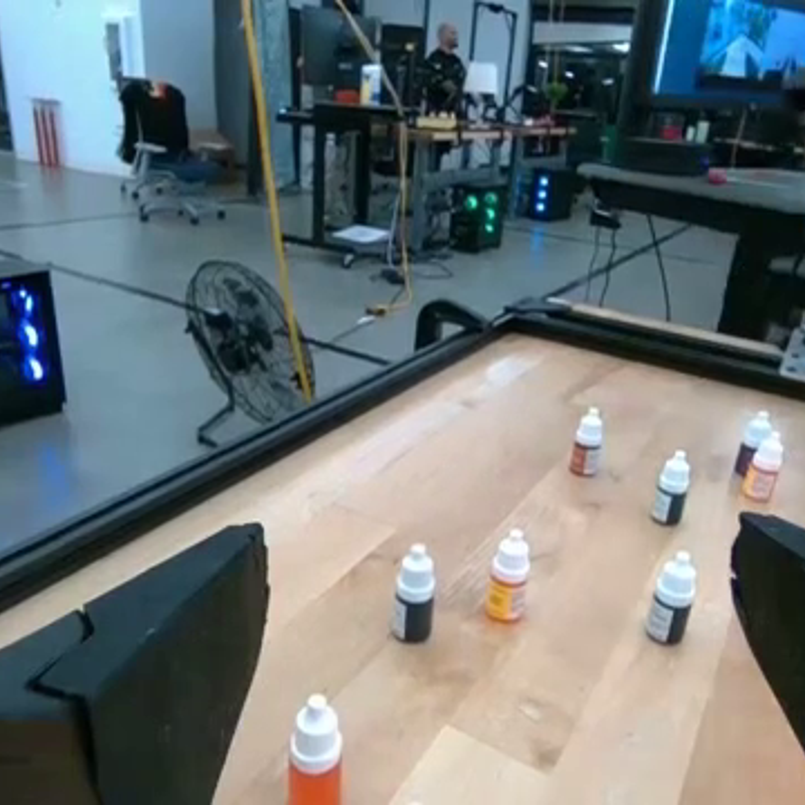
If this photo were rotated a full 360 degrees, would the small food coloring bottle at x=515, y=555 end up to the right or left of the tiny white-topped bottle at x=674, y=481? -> left
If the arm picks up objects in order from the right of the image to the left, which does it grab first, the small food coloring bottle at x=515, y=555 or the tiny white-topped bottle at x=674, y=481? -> the tiny white-topped bottle
